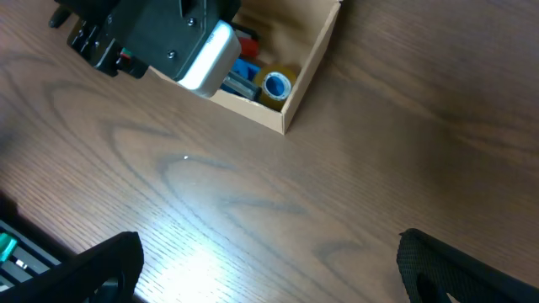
how far left right up down to get on the tape roll at (274, 79) -> Aligning the claw with the tape roll at (274, 79) in the gripper's own frame takes 7 millimeters right and 11 millimeters up.
Forward gap along the gripper's axis between gripper tips and the tape roll at (274, 79)? -> To be level with the tape roll at (274, 79), the gripper must still advance 270 millimeters.
Before grasping the box at (292, 23), what lateral and vertical alignment move is needed? -> To face the box at (292, 23) head-on, the hand should translate 30 millimeters right and 74 millimeters up.
